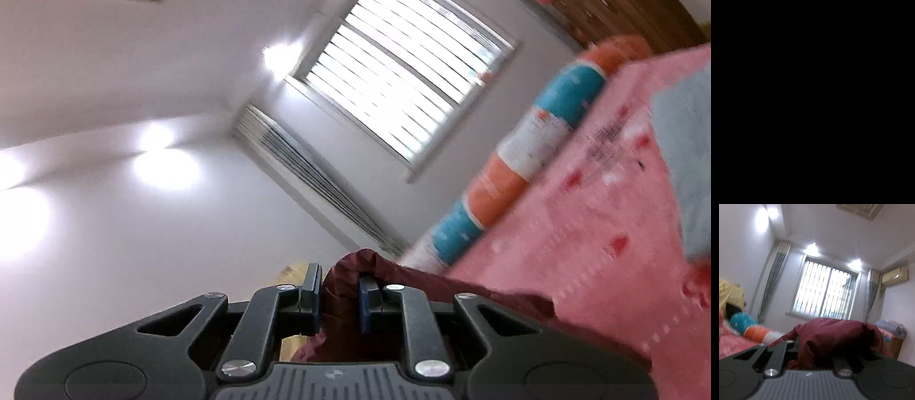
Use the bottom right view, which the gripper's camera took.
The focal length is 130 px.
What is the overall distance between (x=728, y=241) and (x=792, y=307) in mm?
1771

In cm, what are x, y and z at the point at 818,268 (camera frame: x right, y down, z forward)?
(4.6, -76.3, 280.1)

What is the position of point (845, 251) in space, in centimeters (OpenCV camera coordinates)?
(60.5, -104.5, 240.8)

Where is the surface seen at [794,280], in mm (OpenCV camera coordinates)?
(-475, -460, 2575)

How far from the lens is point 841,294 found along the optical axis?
282.2 cm

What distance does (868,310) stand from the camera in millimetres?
2587

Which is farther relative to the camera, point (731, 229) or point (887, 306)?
point (887, 306)

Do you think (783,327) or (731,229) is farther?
(783,327)

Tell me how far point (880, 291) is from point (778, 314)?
7.616 ft

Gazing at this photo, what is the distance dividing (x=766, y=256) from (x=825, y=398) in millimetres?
2686

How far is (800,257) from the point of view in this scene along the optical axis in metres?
2.633

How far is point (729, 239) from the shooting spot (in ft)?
3.594

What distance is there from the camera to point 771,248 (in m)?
2.395

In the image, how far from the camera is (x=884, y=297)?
102.21 inches

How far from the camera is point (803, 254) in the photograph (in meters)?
2.646

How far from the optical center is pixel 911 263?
1.837m

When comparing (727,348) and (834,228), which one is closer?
(727,348)

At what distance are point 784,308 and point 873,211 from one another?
2.301 meters

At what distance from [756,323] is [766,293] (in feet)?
3.489

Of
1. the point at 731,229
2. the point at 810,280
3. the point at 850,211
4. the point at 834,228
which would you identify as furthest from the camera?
the point at 810,280

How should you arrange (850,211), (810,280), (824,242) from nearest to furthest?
(850,211) < (824,242) < (810,280)

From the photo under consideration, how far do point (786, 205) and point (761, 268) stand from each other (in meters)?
1.330

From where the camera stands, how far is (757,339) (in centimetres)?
112.6
